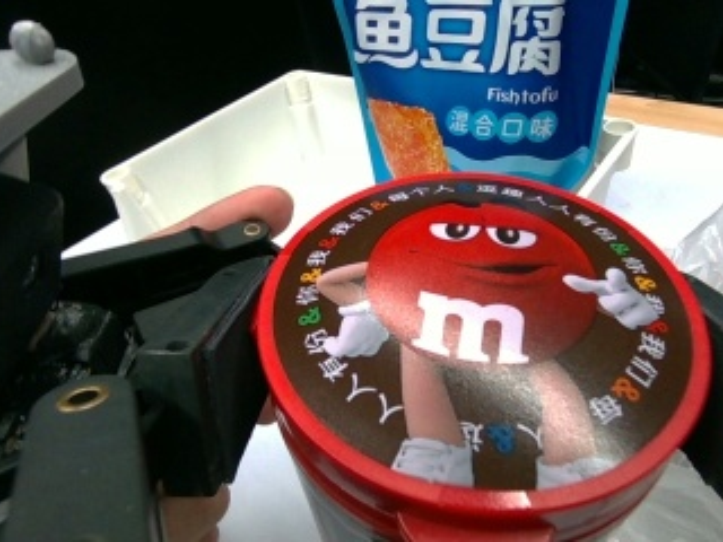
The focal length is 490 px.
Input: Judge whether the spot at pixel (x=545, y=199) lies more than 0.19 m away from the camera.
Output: no
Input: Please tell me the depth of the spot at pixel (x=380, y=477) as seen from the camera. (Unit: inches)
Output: 2.2 in
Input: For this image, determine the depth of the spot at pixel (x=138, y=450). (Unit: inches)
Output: 2.1 in
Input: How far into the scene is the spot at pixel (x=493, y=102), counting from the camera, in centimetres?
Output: 24.4 cm
